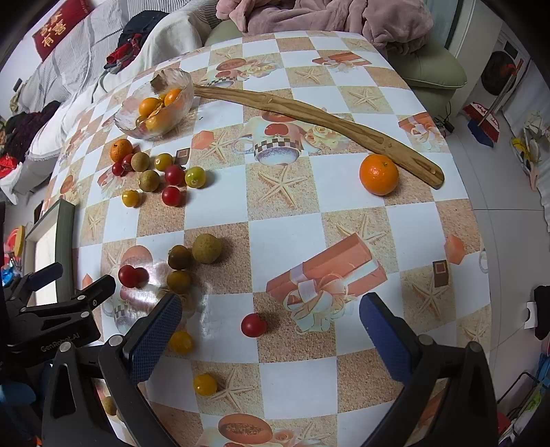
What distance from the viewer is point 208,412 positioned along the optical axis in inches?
5.72

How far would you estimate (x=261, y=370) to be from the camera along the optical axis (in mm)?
155

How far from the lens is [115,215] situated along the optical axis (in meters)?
0.218

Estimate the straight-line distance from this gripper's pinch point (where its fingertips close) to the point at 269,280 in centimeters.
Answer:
4.7

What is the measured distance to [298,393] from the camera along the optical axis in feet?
0.476

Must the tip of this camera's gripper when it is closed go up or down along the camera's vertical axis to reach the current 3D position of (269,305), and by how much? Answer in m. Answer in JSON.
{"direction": "down", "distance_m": 0.023}

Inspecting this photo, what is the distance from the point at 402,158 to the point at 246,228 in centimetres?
17.8

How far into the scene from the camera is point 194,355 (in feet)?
0.537

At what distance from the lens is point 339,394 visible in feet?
0.458

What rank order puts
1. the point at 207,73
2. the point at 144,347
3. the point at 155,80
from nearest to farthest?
the point at 144,347
the point at 155,80
the point at 207,73

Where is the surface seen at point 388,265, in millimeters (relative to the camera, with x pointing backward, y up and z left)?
(-166, -27, -105)

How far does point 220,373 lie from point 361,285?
0.147m

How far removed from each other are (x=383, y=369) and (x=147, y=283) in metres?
0.242

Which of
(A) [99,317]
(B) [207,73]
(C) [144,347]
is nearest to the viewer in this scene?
(C) [144,347]

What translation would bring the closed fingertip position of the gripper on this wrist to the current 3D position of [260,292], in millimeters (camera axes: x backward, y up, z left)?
(-45, -12, 9)

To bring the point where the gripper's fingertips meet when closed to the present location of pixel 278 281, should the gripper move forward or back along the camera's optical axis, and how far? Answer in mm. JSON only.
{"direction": "forward", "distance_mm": 45}

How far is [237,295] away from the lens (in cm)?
17.5

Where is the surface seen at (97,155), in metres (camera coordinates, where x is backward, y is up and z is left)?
(-0.264, 0.143, 0.309)

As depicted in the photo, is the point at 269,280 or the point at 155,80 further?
the point at 155,80

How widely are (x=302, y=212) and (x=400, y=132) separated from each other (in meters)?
0.168

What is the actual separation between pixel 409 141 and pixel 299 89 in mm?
158

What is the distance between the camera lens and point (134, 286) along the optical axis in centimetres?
18.2

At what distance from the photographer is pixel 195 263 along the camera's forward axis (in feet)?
0.615

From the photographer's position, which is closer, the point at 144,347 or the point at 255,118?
the point at 144,347

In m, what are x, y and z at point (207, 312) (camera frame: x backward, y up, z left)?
(-0.174, -0.069, 0.055)

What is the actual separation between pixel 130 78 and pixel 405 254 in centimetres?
62.8
